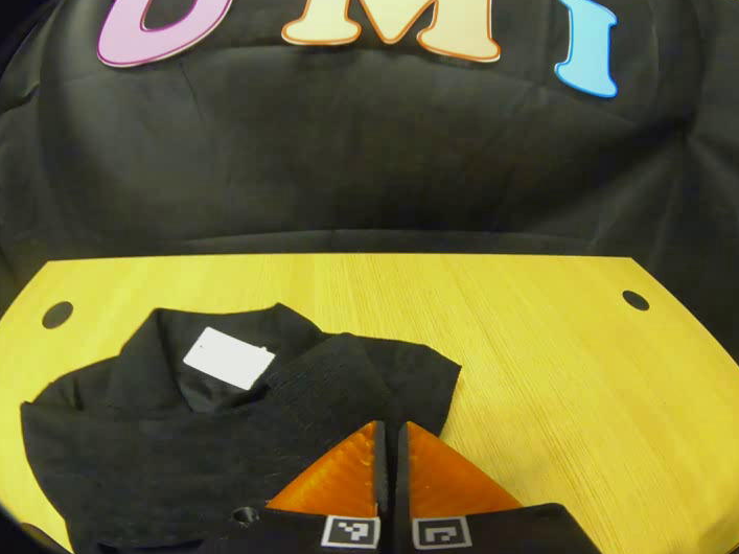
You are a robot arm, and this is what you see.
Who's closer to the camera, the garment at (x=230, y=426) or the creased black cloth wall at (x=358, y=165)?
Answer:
The garment.
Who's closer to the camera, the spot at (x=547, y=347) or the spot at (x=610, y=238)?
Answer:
The spot at (x=547, y=347).
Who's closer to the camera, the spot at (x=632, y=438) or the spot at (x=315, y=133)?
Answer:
The spot at (x=632, y=438).
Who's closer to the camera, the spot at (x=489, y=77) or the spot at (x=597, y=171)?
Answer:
The spot at (x=489, y=77).
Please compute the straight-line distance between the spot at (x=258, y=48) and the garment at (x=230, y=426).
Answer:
48.8 cm.
